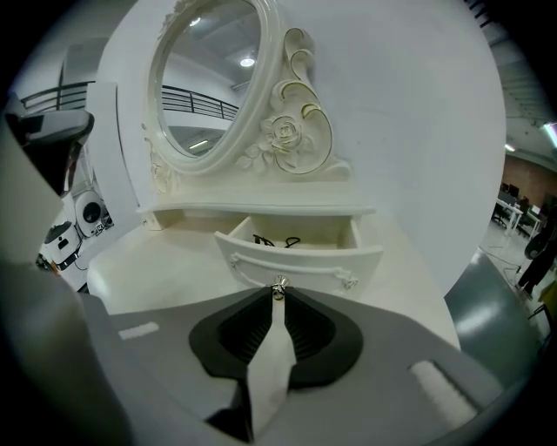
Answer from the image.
Prompt: What's the range from the camera to the narrow shelf at [262, 209]? Report lengths in cm.
Response: 16.9 cm.

Prompt: How far does the spot at pixel [375, 185] lie from the point of view of this shot? Report lengths in cm.
Response: 22.5 cm.

Prompt: Compute the norm of the vector from the spot at pixel [199, 234] to the narrow shelf at [262, 209]. Report lengths in cm.
Response: 22.1 cm.

Prompt: Judging by depth only, is the spot at pixel [281, 121] nearer to the viewer than the spot at pixel [199, 234]?
Response: Yes.

Prompt: What depth does the camera see the spot at pixel [300, 152] at? Report lengths in cm.
Response: 23.1 cm.

Prompt: Checking: how far is the spot at pixel [345, 185] from my camera right now? Report lengths in cm.
Response: 24.2 cm.

